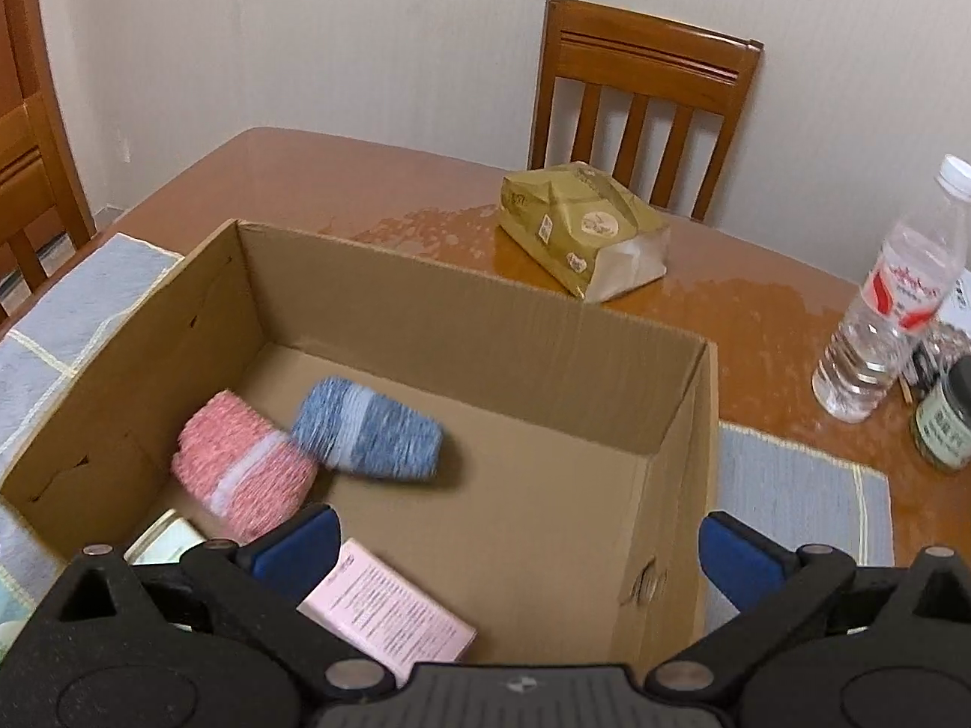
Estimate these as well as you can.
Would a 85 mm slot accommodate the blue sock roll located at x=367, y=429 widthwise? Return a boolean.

true

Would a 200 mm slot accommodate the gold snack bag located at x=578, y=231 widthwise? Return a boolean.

true

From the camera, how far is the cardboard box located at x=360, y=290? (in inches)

around 12.1 in

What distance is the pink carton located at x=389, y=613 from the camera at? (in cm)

around 23.5 cm

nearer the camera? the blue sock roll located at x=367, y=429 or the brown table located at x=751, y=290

the blue sock roll

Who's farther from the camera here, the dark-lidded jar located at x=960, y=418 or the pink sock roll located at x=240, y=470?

the dark-lidded jar

